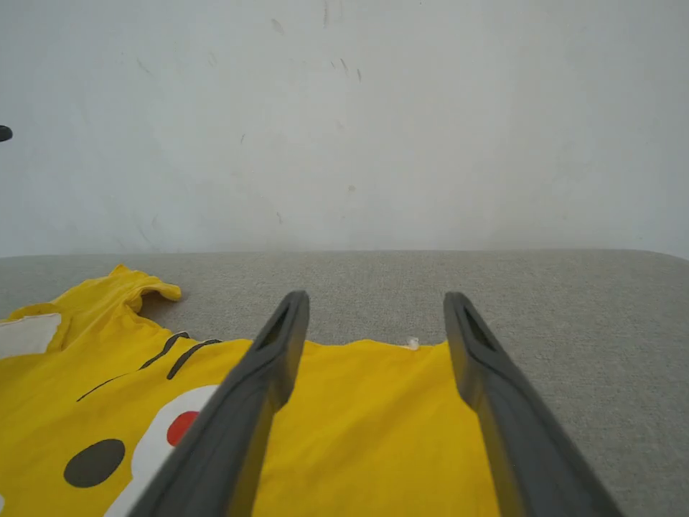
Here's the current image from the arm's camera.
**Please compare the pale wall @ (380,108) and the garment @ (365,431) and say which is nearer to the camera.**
It looks like the garment is nearer.

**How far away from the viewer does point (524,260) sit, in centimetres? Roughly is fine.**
Estimated at 36 centimetres.

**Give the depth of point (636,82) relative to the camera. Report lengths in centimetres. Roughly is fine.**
Point (636,82) sits about 39 centimetres away.

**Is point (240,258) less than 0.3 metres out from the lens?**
Nope.

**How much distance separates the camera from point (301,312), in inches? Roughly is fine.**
Point (301,312) sits about 4 inches away.

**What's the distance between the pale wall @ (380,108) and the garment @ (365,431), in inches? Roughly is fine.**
Straight line: 16 inches.

